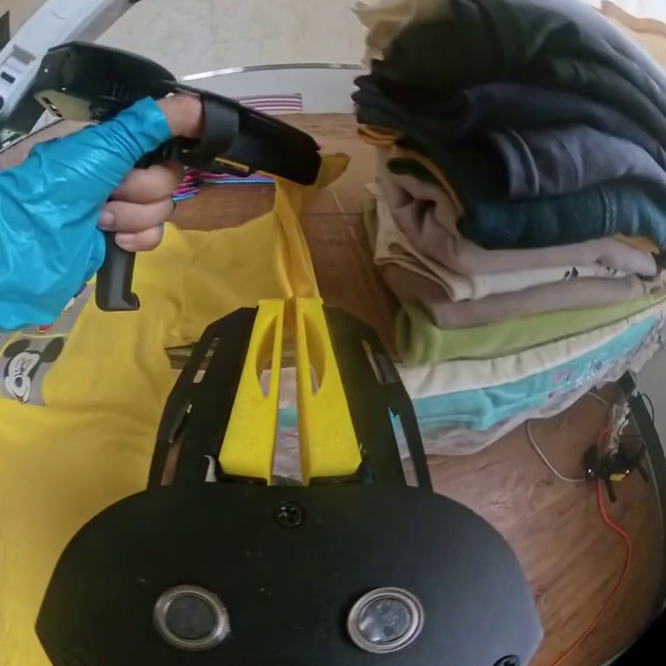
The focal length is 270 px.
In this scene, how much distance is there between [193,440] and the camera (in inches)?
2.40

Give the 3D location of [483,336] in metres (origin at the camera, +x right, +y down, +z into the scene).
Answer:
(0.166, 0.007, 0.279)

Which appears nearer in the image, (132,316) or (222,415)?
(222,415)

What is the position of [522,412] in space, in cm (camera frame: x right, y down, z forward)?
(30.0, 12.9, 37.0)

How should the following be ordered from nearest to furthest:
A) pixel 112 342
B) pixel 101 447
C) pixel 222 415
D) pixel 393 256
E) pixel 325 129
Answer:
pixel 222 415 < pixel 101 447 < pixel 112 342 < pixel 393 256 < pixel 325 129

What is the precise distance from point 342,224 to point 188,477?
487mm

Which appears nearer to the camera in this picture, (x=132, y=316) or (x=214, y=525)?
(x=214, y=525)

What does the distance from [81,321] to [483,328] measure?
1.605 ft

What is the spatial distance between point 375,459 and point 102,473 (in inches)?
10.11

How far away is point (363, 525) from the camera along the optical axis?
4.8 cm

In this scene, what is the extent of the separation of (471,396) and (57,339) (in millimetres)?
521

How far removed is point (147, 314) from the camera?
0.907ft

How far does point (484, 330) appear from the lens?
27.7 cm

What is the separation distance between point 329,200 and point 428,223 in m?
0.35

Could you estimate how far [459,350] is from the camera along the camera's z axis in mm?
279

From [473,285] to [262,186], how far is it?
1.851 feet

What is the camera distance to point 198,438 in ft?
0.20

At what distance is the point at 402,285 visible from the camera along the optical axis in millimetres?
310

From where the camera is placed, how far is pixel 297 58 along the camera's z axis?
1.51m

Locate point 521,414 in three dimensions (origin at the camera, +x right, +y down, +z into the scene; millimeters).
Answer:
(300, 133, 373)

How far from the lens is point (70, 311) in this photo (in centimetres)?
26.6

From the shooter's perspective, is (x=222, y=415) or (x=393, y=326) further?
(x=393, y=326)

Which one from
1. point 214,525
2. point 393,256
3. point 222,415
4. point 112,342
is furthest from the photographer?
point 393,256
